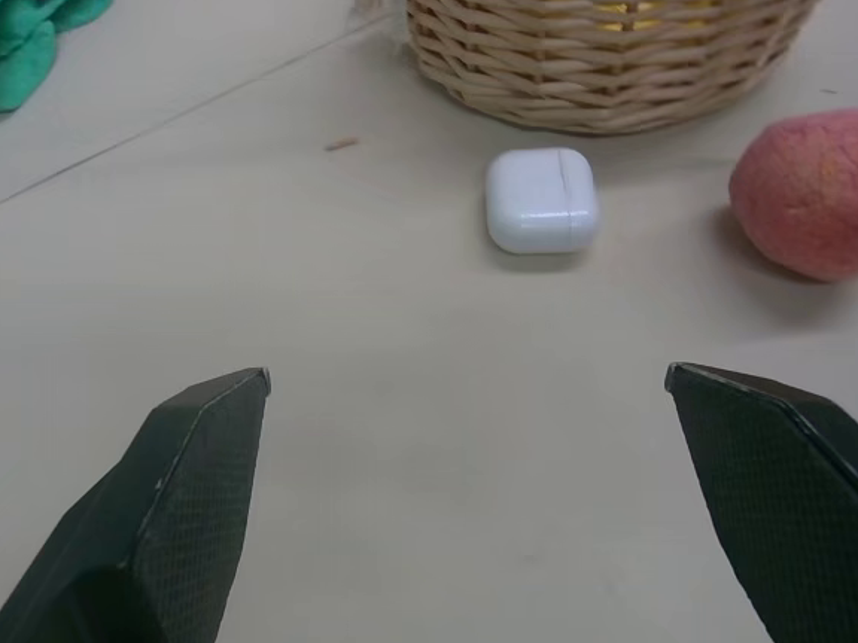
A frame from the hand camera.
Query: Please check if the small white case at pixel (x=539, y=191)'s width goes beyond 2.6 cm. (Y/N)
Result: Y
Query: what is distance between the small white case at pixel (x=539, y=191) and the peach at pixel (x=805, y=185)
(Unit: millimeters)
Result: ~89 mm
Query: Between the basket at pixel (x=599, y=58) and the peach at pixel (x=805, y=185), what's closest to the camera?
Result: the peach
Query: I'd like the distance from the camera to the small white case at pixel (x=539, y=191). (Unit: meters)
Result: ~0.230 m
